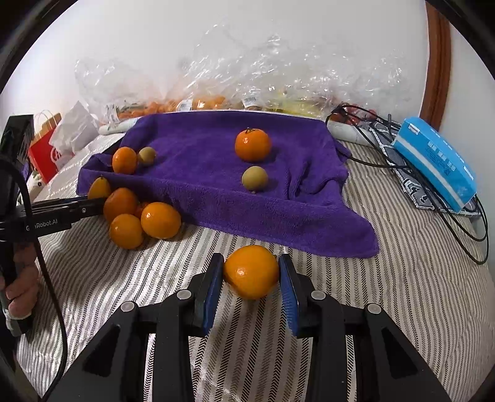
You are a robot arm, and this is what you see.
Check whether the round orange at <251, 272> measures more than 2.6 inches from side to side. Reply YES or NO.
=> NO
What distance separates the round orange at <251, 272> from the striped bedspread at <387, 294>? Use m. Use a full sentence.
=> The striped bedspread at <387, 294> lies at a distance from the round orange at <251, 272> of about 0.115 metres.
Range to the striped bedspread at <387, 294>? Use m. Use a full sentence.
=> The striped bedspread at <387, 294> has a depth from the camera of 0.113 metres.
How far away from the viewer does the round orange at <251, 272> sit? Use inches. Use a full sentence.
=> The round orange at <251, 272> has a depth from the camera of 3.9 inches.
